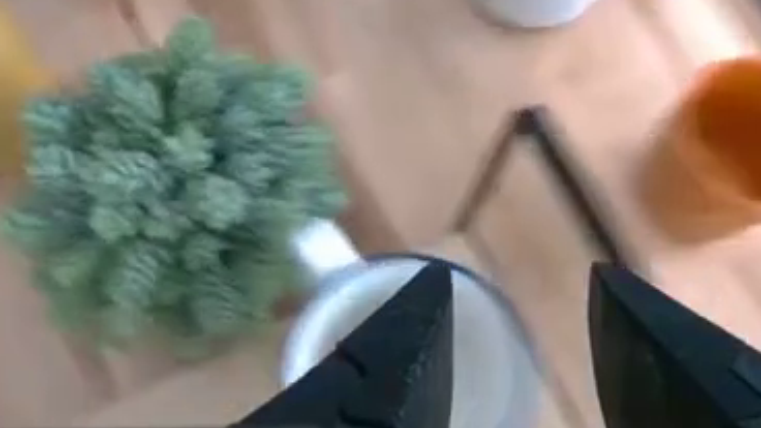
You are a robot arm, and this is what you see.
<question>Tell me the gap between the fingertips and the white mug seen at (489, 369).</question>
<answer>14 centimeters</answer>
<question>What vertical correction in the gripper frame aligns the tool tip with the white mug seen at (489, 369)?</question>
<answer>down: 9 centimeters</answer>
